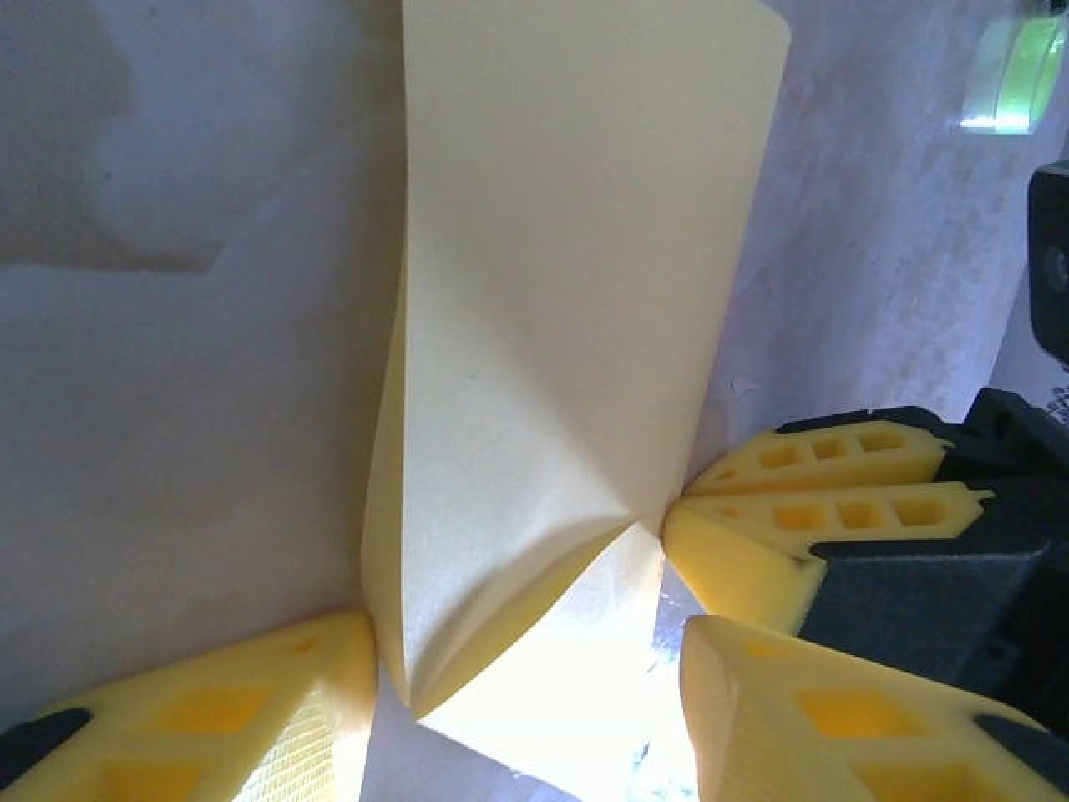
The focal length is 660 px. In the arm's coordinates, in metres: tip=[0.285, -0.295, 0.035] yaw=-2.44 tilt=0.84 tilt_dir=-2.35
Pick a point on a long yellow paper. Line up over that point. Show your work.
Long yellow paper: pixel (588, 134)
Spot straight below the gripper: (449, 595)
Gap right in the picture ≈ 0.033 m
Gap up in the picture ≈ 0.068 m
Picture right, in the arm's axes = (cos(yaw), sin(yaw)) = (cos(-2.44), sin(-2.44)) = (-0.764, -0.645)
Picture up, in the arm's axes = (-sin(yaw), cos(yaw)) = (0.645, -0.764)
Move = gap right * picture right + gap up * picture up = 0.033 * (-0.764, -0.645) + 0.068 * (0.645, -0.764) = (0.019, -0.073) m
New position = tip + move = (0.285, -0.295) + (0.019, -0.073) = (0.304, -0.368) m
Length of the move = sqrt(0.019^2 + (-0.073)^2) = 0.075 m
Lined up to begin with (within 0.02 m)? 0.075 >= 0.02, so no
